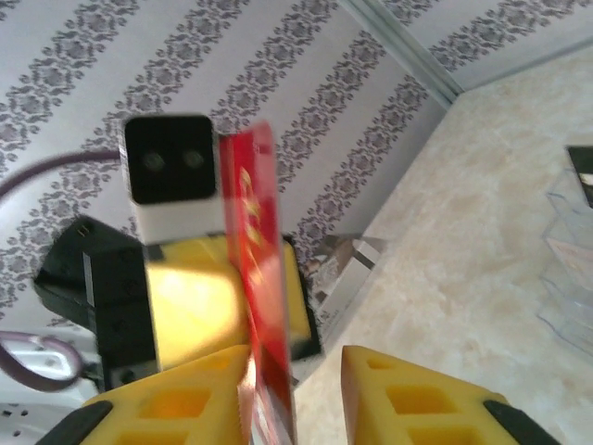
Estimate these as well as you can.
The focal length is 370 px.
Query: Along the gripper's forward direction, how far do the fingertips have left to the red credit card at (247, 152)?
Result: 1.1cm
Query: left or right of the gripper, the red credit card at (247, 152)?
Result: left
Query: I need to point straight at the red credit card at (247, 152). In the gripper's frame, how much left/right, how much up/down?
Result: 1.1cm left, 5.2cm up
